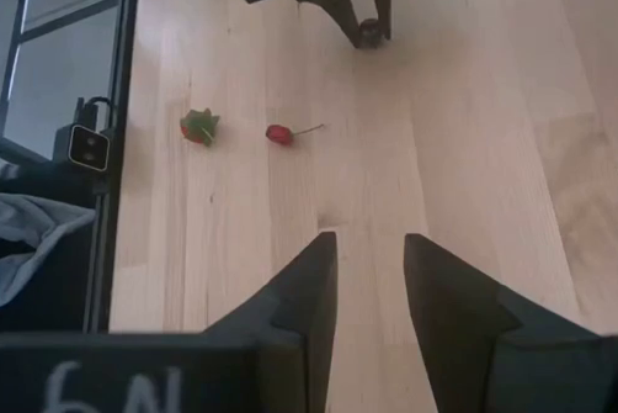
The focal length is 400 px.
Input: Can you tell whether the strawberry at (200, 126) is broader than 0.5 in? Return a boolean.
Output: true
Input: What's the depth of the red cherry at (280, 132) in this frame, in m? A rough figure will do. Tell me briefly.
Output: The red cherry at (280, 132) is at a depth of 0.37 m.
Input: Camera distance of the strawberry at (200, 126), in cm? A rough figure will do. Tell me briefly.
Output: The strawberry at (200, 126) sits 40 cm from the camera.
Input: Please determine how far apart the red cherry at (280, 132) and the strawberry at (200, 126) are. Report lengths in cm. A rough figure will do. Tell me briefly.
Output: The straight-line distance between the red cherry at (280, 132) and the strawberry at (200, 126) is 9 cm.
